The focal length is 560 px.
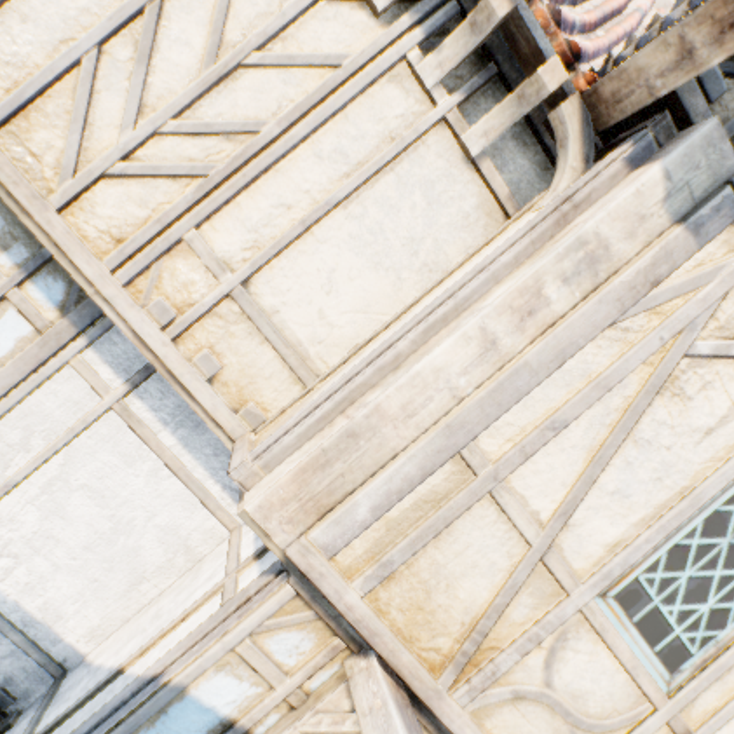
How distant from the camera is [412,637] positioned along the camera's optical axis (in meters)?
2.81

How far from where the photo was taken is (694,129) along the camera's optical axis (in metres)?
3.01

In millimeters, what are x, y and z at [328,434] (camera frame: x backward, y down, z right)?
(-2715, 347, -192)

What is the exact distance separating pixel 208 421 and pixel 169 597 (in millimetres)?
1465

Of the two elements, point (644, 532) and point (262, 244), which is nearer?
point (644, 532)

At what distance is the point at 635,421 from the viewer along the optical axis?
295 centimetres

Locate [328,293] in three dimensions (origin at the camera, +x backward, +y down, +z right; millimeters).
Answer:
(-3799, -461, -261)

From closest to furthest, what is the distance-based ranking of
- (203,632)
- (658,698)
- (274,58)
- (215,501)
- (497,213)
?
(203,632) → (658,698) → (274,58) → (497,213) → (215,501)

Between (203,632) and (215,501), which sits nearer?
(203,632)

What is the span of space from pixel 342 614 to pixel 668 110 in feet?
10.3

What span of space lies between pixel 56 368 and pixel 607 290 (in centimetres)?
363

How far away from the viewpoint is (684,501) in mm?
3035

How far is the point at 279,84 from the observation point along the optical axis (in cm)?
368

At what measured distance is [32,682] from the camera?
13.4 ft

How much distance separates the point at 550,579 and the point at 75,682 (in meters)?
3.43

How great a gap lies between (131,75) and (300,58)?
1.00m

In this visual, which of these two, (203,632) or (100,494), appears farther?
(100,494)

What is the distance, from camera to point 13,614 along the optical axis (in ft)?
13.2

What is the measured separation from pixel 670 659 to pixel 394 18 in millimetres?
4245

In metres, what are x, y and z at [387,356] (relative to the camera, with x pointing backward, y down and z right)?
(-2.96, -0.04, 0.11)

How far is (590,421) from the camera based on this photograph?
2.93 metres

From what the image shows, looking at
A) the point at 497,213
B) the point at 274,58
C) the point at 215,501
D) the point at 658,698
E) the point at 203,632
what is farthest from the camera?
the point at 215,501

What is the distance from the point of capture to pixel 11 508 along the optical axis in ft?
13.1
